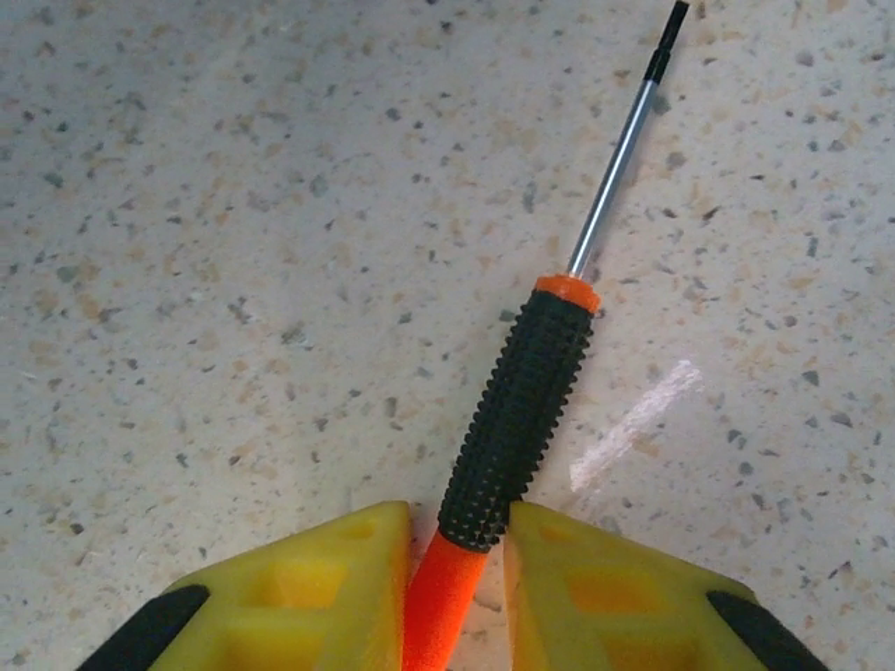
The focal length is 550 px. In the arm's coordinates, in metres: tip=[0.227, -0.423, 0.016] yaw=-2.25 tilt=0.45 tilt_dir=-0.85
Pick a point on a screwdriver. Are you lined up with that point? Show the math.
Screwdriver: at (526, 406)
Where the gripper would land: (454, 534)
Gap right in the picture ≈ 0.011 m
Gap up in the picture ≈ 0.023 m
Picture right, in the arm's axes = (cos(yaw), sin(yaw)) = (cos(-2.25), sin(-2.25)) = (-0.628, -0.778)
Picture up, in the arm's axes = (-sin(yaw), cos(yaw)) = (0.778, -0.628)
Move = gap right × picture right + gap up × picture up = 0.011 × (-0.628, -0.778) + 0.023 × (0.778, -0.628) = (0.011, -0.023) m
New position = tip + move = (0.227, -0.423) + (0.011, -0.023) = (0.238, -0.446) m
Distance to move = √(0.011² + (-0.023)²) = 0.025 m
Lined up (within 0.02 m)? 0.025 ≥ 0.02, so no
